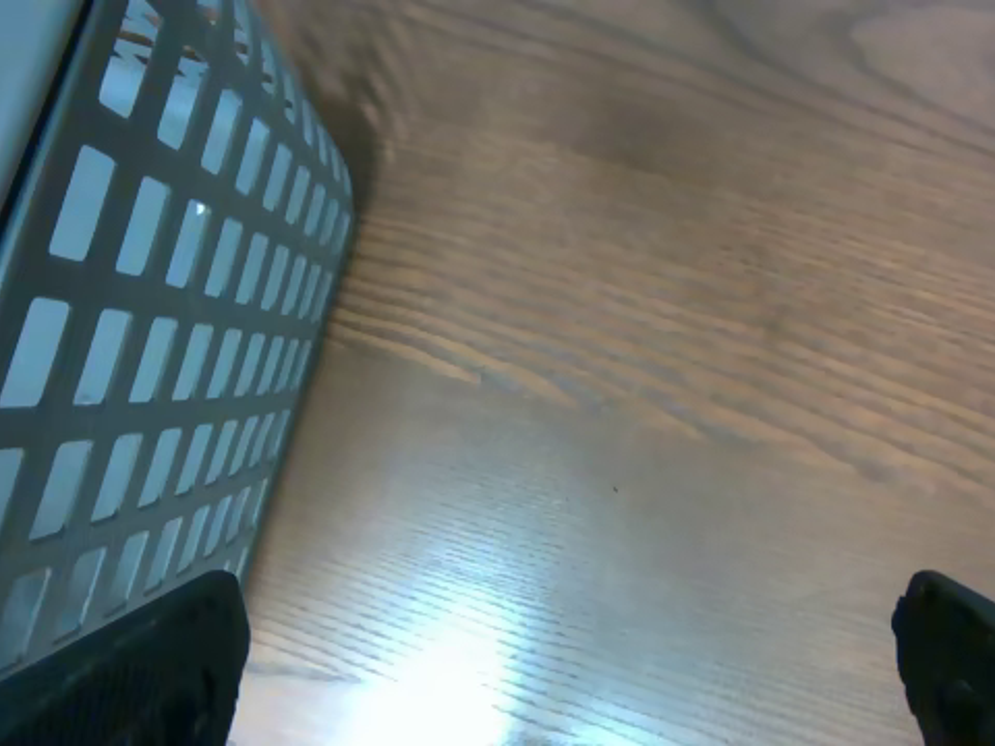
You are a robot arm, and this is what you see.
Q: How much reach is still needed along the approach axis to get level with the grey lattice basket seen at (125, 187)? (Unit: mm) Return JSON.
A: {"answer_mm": 103}
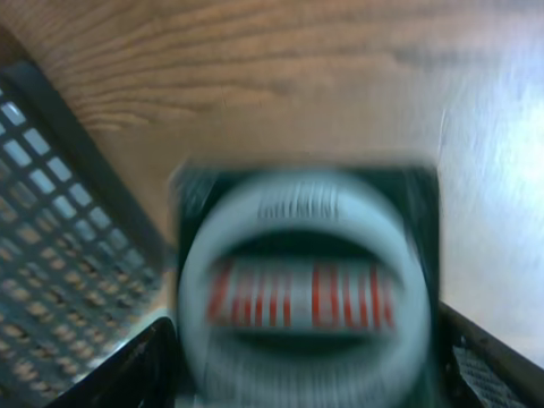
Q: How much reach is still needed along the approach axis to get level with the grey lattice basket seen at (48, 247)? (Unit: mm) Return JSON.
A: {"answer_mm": 269}
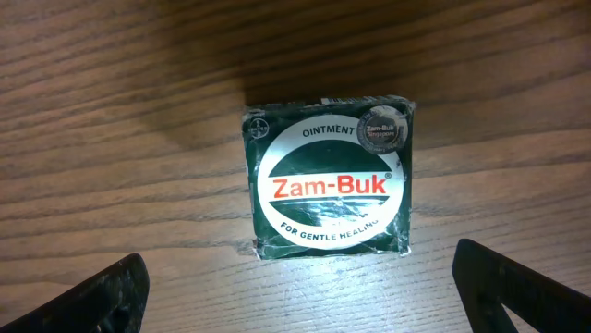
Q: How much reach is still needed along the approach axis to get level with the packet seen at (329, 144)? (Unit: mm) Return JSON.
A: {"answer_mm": 32}
